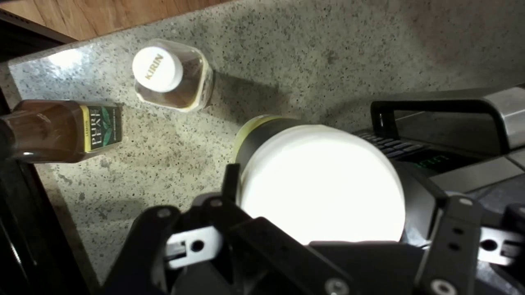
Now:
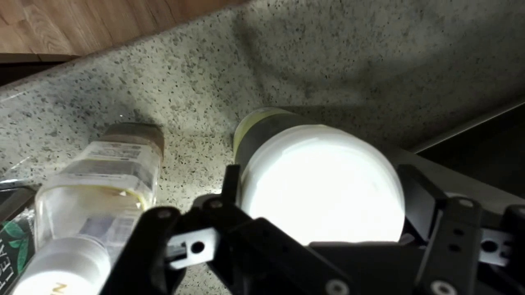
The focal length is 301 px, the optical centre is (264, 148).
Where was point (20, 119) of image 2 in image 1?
[120, 53]
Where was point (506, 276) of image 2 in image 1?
on the gripper
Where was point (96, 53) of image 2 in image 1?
[177, 14]
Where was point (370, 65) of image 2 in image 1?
[384, 42]
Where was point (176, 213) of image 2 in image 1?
on the gripper
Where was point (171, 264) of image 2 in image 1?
on the gripper
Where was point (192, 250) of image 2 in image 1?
on the gripper
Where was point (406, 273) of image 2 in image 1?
on the gripper
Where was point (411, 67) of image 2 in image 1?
[421, 48]
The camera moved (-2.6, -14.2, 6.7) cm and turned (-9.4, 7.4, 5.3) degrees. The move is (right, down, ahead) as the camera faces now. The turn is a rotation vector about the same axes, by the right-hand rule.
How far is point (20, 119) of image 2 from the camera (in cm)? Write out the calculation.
Same point in image 1: (120, 53)
Lens distortion: small
Without the rotation = (120, 53) rotated by (9.4, -7.4, -5.3) degrees = (44, 3)
Parallax in y = 3 - 119 = -116 px
Pixels from centre = 3 - 148 = -145 px
Depth = (focal length · move down - pixels from centre · move ahead) / parallax = (301 · (-14.2) - (-145) · 6.7) / (-116) = (-4274.2 - (-971.5)) / (-116) = -3302.7 / (-116) = 28.5 cm
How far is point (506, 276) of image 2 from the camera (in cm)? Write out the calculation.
Same point in image 1: it moves with the camera, so can't triangulate
Depth by eye ≈ 11.2 cm
